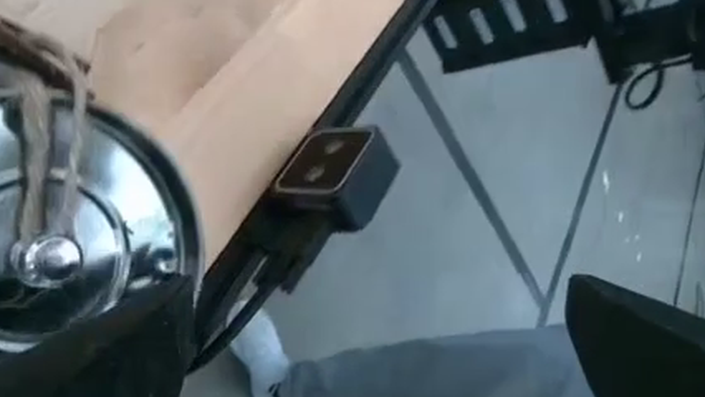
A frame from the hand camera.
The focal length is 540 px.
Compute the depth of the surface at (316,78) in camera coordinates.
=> 11.9 inches
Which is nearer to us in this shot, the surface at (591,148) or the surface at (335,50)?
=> the surface at (335,50)
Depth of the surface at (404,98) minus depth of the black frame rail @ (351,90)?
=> 53.8 inches
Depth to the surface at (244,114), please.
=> 10.4 inches
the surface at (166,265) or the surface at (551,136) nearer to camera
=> the surface at (166,265)
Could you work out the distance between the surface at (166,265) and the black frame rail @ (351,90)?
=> 8.1 inches
